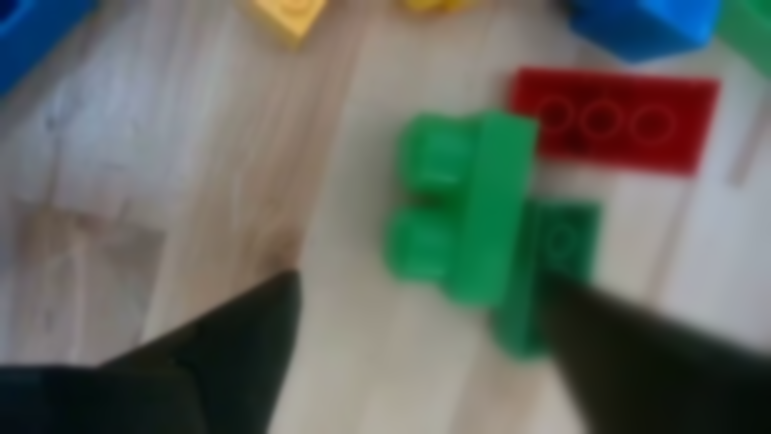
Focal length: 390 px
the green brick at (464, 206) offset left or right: Right by 1.4 centimeters.
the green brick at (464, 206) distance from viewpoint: 12.5 centimeters.
